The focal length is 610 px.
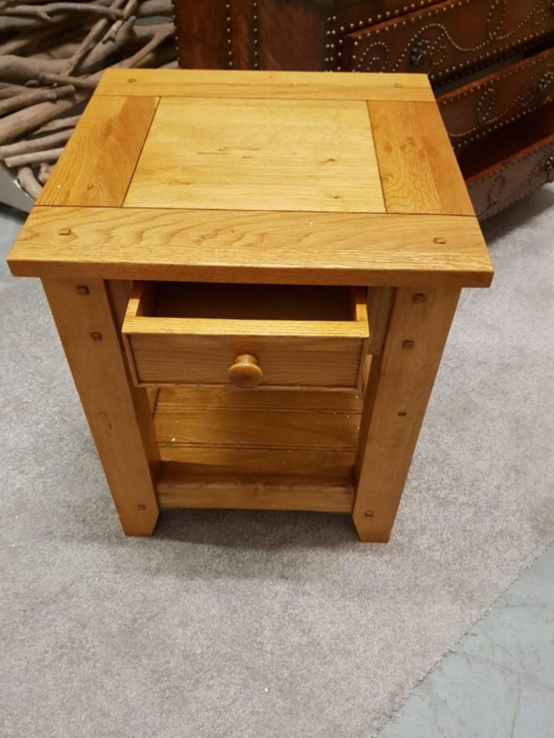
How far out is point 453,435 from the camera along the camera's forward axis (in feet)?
3.86

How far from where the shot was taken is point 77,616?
2.99 ft

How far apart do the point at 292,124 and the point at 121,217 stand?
29 cm

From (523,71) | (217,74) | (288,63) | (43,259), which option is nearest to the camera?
(43,259)

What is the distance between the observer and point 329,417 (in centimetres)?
104

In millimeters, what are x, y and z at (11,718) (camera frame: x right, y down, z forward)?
(-355, 469, 812)

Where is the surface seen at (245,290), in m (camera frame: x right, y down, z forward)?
(-0.04, -0.10, 0.78)

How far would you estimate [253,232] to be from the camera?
65 centimetres

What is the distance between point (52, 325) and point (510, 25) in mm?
1180

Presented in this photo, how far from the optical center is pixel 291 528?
1023 mm

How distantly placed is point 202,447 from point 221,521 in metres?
0.14

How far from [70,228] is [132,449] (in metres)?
0.33

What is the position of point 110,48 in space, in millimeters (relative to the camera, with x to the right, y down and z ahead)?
(-468, -902, 1721)

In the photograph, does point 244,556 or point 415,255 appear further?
point 244,556

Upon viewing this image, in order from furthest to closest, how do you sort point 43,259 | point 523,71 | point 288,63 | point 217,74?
point 523,71, point 288,63, point 217,74, point 43,259

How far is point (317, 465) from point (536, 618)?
396mm

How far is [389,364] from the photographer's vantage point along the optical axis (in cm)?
74

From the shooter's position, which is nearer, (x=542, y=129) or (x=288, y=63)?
(x=288, y=63)

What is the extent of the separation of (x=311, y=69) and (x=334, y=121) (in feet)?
0.95

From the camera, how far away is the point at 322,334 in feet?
2.03

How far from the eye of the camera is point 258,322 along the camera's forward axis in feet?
2.06

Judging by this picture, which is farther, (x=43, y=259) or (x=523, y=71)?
(x=523, y=71)

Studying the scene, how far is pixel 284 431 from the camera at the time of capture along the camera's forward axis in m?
1.02
